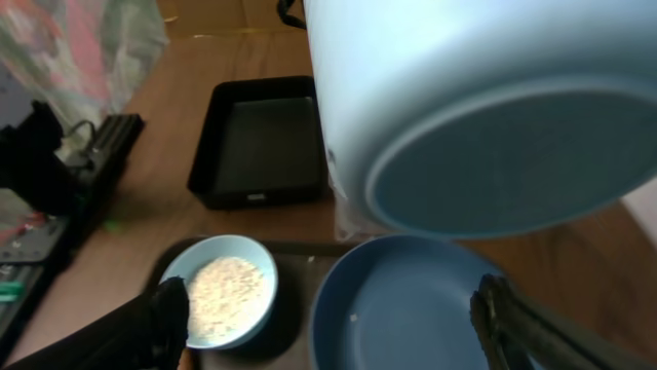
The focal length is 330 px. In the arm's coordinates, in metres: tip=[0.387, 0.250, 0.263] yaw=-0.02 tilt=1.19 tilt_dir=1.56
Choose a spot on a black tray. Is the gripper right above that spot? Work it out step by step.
Black tray: at (259, 168)
Going straight down, the gripper lands at: (324, 306)
Error right in the picture: about -0.116 m
Error up in the picture: about 0.334 m
Picture right, in the arm's axes = (cos(yaw), sin(yaw)) = (cos(-0.02), sin(-0.02)) = (1.000, -0.020)
Picture up, in the arm's axes = (-sin(yaw), cos(yaw)) = (0.020, 1.000)
Move = error right * picture right + error up * picture up = -0.116 * (1.000, -0.020) + 0.334 * (0.020, 1.000) = (-0.109, 0.336) m
Goal = tip + move = (0.387, 0.250) + (-0.109, 0.336) = (0.278, 0.586) m
Distance to move = sqrt((-0.109)^2 + 0.336^2) = 0.353 m
Lined up (within 0.02 m)? 0.353 >= 0.02, so no
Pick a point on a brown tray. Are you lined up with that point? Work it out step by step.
Brown tray: at (274, 350)
Going straight down, the gripper lands at: (324, 306)
Error right in the picture: about -0.064 m
Error up in the picture: about 0.069 m, ignoring height (the point only appears below the landing spot because of the viewpoint)
Picture right, in the arm's axes = (cos(yaw), sin(yaw)) = (cos(-0.02), sin(-0.02)) = (1.000, -0.020)
Picture up, in the arm's axes = (-sin(yaw), cos(yaw)) = (0.020, 1.000)
Move = error right * picture right + error up * picture up = -0.064 * (1.000, -0.020) + 0.069 * (0.020, 1.000) = (-0.063, 0.070) m
Goal = tip + move = (0.387, 0.250) + (-0.063, 0.070) = (0.324, 0.320) m
Distance to move = sqrt((-0.063)^2 + 0.070^2) = 0.094 m
Lined up (within 0.02 m)? 0.094 >= 0.02, so no
